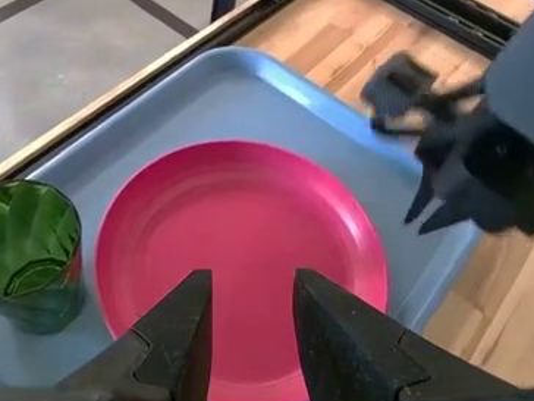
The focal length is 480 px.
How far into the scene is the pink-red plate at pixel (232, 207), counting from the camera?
46.3 cm
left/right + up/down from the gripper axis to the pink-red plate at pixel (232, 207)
right: 0.6 cm and down: 10.1 cm
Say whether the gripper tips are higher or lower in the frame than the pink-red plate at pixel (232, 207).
lower
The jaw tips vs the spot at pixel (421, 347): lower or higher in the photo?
higher
